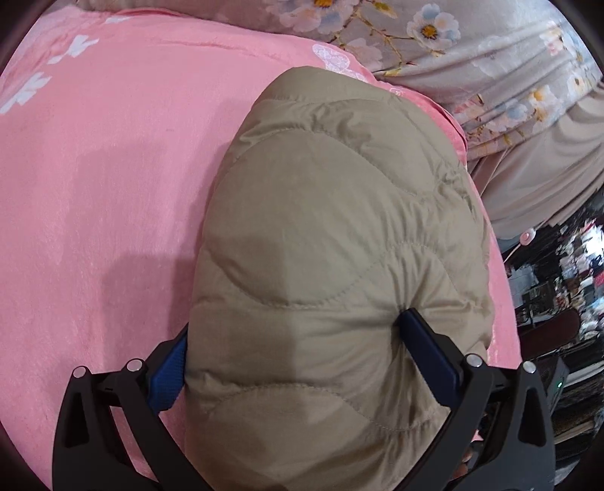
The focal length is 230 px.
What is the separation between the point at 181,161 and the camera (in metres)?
0.174

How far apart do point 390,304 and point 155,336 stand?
138 millimetres

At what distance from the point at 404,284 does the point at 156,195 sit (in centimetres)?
18.1

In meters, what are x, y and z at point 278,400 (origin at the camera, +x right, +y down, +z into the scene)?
(-0.009, 0.060, 0.074)

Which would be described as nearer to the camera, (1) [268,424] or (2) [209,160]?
(1) [268,424]

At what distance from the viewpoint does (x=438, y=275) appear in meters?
0.109

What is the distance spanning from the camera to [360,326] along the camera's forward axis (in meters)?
0.094

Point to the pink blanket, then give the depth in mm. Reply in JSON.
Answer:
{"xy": [113, 189], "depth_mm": 136}

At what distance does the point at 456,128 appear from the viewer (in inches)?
23.84

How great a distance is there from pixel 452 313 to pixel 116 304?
0.204m

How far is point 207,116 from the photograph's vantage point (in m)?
0.208

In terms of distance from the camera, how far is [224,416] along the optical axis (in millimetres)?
72

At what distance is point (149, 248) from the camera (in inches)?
5.38

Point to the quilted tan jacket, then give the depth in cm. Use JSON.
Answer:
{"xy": [328, 245], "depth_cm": 9.4}

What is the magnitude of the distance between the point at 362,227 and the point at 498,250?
648 millimetres

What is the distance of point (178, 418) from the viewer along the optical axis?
0.328 feet

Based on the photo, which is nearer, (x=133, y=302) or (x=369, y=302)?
(x=369, y=302)

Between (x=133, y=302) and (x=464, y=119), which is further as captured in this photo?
(x=464, y=119)

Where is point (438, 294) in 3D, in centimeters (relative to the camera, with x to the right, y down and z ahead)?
(7.3, 2.7, 10.6)
